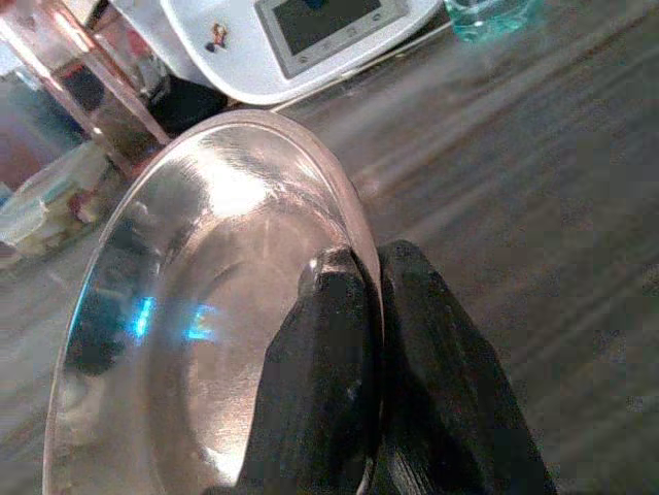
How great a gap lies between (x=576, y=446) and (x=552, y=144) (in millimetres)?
122

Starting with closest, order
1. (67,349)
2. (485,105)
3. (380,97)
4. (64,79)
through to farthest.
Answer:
(67,349), (485,105), (380,97), (64,79)

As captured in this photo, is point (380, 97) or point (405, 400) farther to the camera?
point (380, 97)

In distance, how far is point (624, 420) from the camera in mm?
93

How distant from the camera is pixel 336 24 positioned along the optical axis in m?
0.360

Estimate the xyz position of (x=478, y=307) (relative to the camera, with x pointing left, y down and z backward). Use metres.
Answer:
(-0.046, 0.021, -0.131)

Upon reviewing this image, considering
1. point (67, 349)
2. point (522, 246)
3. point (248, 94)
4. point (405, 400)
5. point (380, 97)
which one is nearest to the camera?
point (405, 400)

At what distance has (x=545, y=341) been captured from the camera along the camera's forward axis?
0.113m

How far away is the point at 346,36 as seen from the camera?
358 mm

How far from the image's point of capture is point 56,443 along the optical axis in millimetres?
155

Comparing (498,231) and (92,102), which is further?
(92,102)

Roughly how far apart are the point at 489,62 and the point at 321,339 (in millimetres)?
253

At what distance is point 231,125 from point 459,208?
9.5 centimetres

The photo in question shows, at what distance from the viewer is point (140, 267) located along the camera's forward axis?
7.13 inches

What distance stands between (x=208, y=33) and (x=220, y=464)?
1.222 ft

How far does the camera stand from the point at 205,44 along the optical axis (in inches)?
15.35

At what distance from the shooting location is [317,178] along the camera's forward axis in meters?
0.113

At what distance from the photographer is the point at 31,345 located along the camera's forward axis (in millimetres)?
285

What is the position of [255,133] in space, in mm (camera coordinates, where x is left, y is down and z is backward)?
(24, -34, -131)

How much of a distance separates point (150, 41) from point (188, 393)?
0.521 metres

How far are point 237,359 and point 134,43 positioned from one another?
0.524m

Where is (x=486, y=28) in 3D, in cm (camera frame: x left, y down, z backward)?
(-11.1, -15.2, -29.9)

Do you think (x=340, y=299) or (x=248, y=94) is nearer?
(x=340, y=299)
